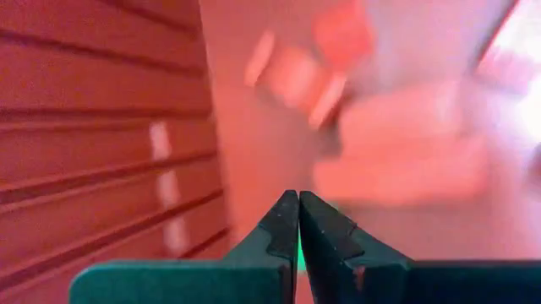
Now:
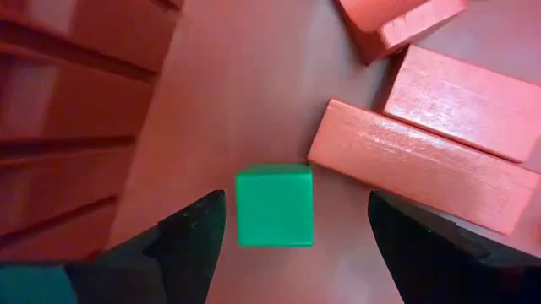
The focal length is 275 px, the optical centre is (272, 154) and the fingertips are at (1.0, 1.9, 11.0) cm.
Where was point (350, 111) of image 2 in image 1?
[328, 164]
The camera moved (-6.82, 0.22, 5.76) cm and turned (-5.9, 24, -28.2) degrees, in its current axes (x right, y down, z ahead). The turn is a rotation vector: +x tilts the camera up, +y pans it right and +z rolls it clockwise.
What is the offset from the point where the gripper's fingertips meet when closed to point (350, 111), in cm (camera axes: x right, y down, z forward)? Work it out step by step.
Match in image 1: (328, 164)
Lens distortion: small
With the camera's turn undone = (328, 164) rotated by (5.9, -24, 28.2) degrees = (211, 133)
Shift in x = 211 − 350 = -139 px
Pixels from centre = 211 − 272 = -61 px
Depth = (focal length × move right − pixels from centre × move ahead) / shift = (275 × (-6.82) − (-61) × 5.76) / (-139) = (-1875.5 − (-351.36)) / (-139) = -1524.14 / (-139) = 11.0 cm
Right of the camera = (x − centre x) × depth / focal length = (350 − 272) × 11.0 / 275 = 3.1 cm
Down from the camera = (y − centre y) × depth / focal length = (111 − 154) × 11.0 / 275 = -1.7 cm
From the fingertips = (right, down, depth) − fingertips = (3.1, -1.7, 11.0) − (1.0, 1.9, 11.0) = (2.1, -3.6, 0.0) cm
Between the fingers? no
